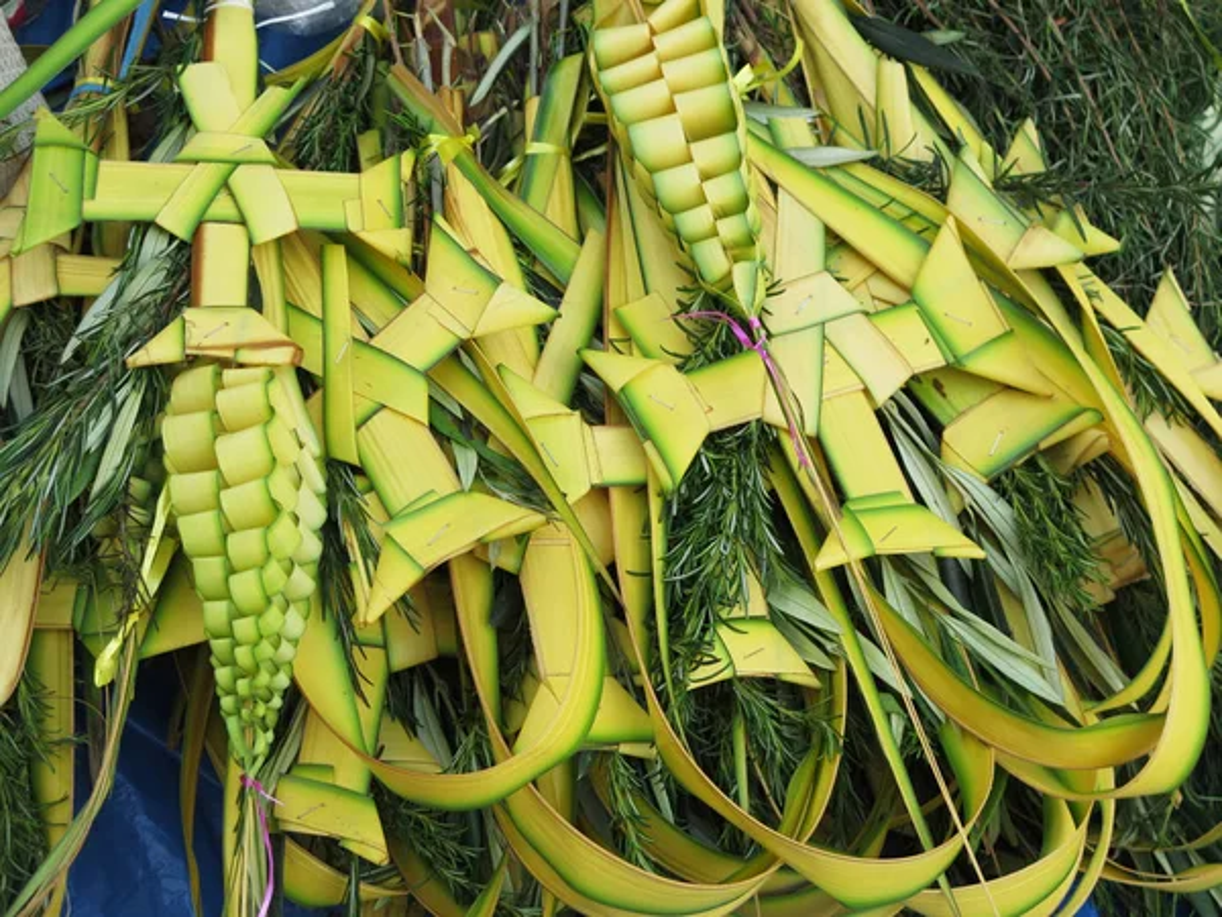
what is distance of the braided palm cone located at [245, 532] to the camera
Relative to the camera, the braided palm cone located at [245, 532] sits at a depth of 78.4cm.
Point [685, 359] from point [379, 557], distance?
The segment joining point [685, 359] and point [379, 557] has a length of 16.0cm.
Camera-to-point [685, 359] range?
In camera coordinates, point [685, 359] has a depth of 88.3cm.
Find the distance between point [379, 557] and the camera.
The distance between the lens and point [379, 557] is 84.2cm.
